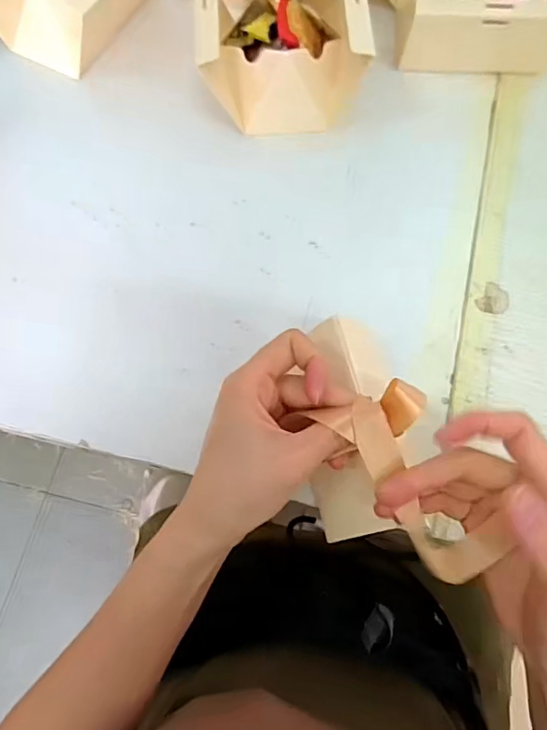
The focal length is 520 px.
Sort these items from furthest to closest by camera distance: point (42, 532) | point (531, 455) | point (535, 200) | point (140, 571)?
point (42, 532) → point (535, 200) → point (140, 571) → point (531, 455)

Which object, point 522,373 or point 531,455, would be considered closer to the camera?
point 531,455

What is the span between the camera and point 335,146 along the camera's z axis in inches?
17.66

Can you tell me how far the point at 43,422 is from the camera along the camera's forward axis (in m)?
0.364

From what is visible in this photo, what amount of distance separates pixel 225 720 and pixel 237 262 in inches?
12.10

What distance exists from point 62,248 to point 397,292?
0.858ft

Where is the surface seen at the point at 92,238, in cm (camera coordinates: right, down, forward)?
(-14.1, -9.9, 41.4)

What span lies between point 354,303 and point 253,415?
0.163m

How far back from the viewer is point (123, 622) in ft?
0.933

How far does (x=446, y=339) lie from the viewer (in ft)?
1.260

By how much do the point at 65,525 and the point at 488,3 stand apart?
1040 millimetres

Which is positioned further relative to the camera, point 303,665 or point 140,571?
point 303,665

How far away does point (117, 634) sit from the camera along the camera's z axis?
0.285 m

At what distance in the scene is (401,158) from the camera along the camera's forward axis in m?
0.446

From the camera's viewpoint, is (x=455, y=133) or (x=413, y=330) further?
(x=455, y=133)

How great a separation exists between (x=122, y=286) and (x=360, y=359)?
199 mm

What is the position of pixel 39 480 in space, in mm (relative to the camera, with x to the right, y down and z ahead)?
(-465, 231, 1034)

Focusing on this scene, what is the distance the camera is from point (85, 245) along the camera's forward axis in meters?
0.412

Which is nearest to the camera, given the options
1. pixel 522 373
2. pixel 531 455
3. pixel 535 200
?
pixel 531 455

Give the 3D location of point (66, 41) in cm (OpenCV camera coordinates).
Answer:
(-16.9, -26.3, 43.9)

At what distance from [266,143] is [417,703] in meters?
0.464

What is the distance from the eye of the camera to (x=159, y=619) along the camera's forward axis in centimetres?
28.7

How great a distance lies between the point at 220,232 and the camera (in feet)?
1.364
